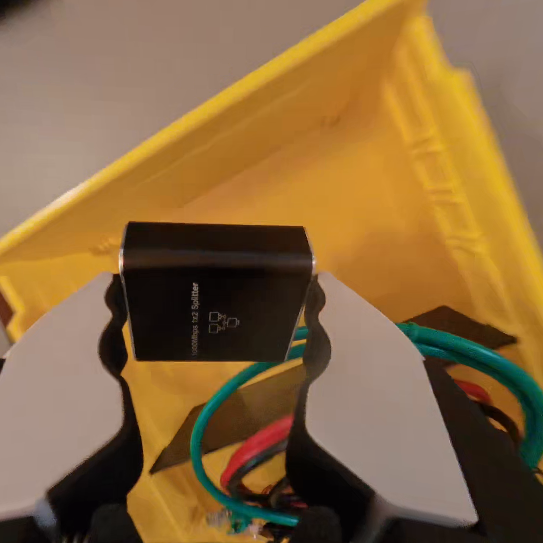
Along the optical axis, the spot at (x=510, y=79) is offset behind the spot at (x=319, y=276) by 12cm.
The spot at (x=309, y=441) and the spot at (x=288, y=424) differ in depth, and the closer of them is the spot at (x=309, y=441).
The 3D distance between the spot at (x=510, y=79) and the spot at (x=319, y=276) comes to 19cm.
